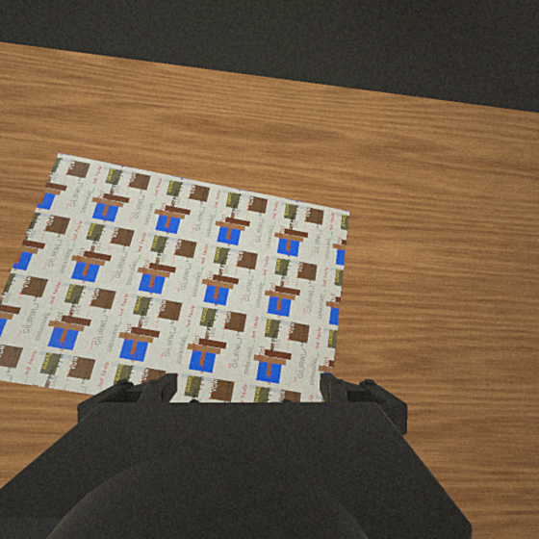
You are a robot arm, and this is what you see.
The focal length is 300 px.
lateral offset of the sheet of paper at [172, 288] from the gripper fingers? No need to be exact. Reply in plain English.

Seen from the wrist camera, the sheet of paper is offset from the fingertips by 8 centimeters to the left.

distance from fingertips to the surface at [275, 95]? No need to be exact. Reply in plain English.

The distance separating the surface at [275, 95] from the fingertips is 31 centimeters.

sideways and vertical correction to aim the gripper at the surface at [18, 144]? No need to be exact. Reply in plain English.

The horizontal and vertical correction to target the surface at [18, 144] is 23 centimeters to the left and 18 centimeters up.

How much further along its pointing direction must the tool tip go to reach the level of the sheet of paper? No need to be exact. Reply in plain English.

The axial distance from the jaws to the sheet of paper is 12 centimeters.

